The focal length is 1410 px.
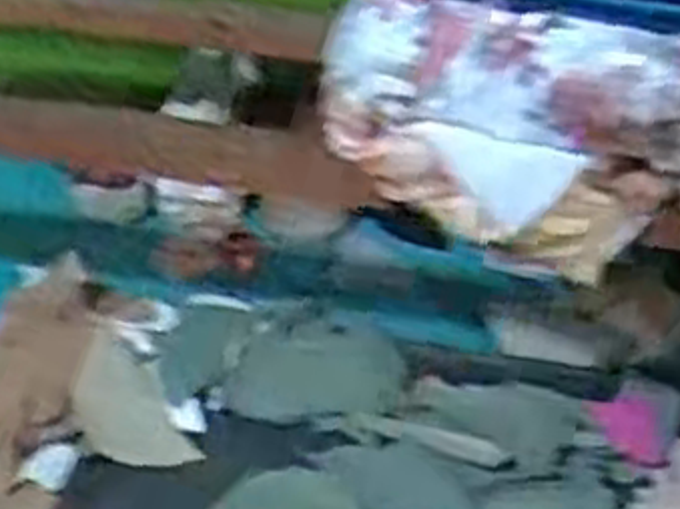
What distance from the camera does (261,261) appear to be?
3.638 ft

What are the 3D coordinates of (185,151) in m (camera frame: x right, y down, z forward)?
(-0.089, -0.060, 0.827)

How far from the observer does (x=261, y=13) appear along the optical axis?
0.92 m

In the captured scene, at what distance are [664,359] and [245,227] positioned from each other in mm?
342

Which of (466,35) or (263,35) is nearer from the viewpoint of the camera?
(466,35)

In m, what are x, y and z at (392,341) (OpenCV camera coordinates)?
(0.038, 0.064, 1.040)

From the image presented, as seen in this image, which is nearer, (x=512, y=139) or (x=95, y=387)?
(x=512, y=139)

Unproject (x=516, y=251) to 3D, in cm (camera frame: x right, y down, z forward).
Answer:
(9.5, -0.2, 75.6)

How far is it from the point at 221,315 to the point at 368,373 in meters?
0.12

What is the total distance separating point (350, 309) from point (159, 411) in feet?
0.58

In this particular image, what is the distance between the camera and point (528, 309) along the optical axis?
1062 millimetres

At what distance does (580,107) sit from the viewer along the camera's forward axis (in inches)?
28.06

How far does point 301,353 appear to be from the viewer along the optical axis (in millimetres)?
1033

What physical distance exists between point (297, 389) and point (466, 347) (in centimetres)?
13.3

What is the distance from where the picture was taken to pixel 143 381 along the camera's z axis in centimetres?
98.9

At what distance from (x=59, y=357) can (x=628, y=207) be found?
43.3 centimetres

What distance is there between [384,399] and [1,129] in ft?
1.03

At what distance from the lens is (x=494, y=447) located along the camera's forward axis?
3.016 ft

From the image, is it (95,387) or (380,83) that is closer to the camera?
(380,83)

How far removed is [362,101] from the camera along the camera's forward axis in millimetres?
723

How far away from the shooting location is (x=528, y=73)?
70.6cm
